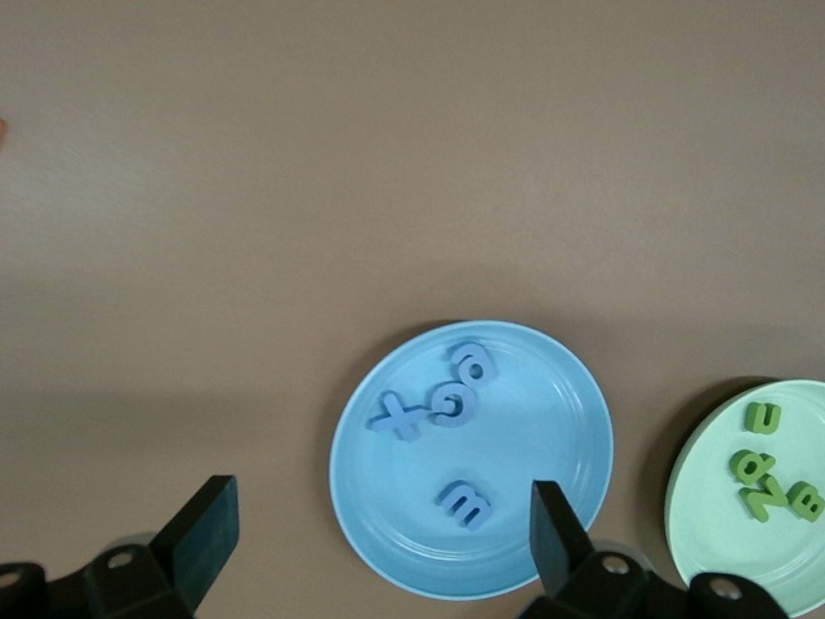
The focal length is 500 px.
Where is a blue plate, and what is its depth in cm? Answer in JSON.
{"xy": [536, 422], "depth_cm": 36.0}
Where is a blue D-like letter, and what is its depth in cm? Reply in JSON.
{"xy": [454, 400], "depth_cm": 34.7}
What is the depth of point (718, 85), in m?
0.358
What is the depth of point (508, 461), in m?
0.362
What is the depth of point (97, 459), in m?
0.319
